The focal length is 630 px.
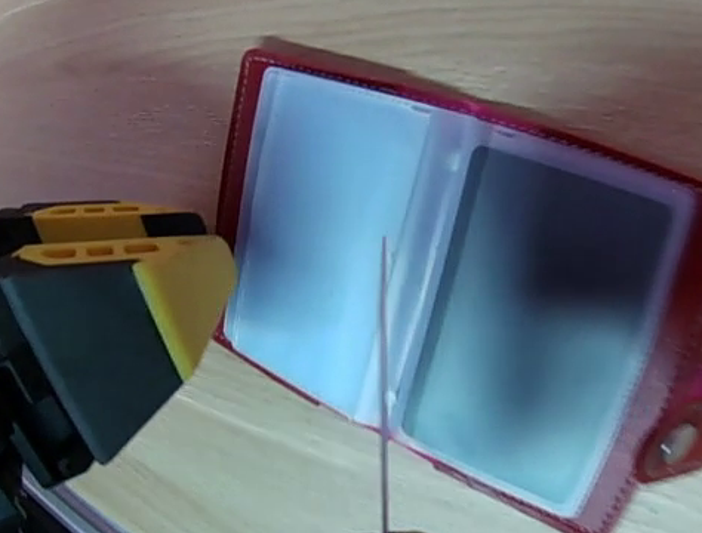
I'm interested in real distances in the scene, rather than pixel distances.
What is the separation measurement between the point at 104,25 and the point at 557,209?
0.211 meters

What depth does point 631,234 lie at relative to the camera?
0.137 m

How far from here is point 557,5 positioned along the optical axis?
0.145 metres

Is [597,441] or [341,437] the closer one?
[597,441]

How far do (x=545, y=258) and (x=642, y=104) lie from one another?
0.151 feet

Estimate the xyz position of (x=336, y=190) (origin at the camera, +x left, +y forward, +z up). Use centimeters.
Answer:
(0.4, 18.1, 2.2)

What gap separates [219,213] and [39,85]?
15.6 cm

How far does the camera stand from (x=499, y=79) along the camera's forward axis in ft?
0.516

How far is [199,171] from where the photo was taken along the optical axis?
22.3 cm

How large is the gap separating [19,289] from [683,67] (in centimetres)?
17.2

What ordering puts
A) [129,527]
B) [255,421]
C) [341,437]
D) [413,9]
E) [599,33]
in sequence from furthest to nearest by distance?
[129,527] > [255,421] > [341,437] > [413,9] > [599,33]

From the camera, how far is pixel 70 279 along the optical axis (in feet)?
0.472

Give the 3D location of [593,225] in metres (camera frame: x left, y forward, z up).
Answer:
(-0.058, 0.142, 0.010)

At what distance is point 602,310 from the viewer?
14.4cm

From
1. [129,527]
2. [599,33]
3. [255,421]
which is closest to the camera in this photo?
[599,33]

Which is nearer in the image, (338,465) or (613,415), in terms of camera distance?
(613,415)

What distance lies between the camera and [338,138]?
0.585 feet

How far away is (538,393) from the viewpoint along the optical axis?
156 millimetres

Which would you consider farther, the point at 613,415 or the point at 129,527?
the point at 129,527

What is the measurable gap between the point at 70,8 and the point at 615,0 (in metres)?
0.247

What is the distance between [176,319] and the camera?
0.161m

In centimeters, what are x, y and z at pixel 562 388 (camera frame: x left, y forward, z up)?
(-5.4, 15.2, -3.2)

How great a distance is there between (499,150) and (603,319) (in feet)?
0.162
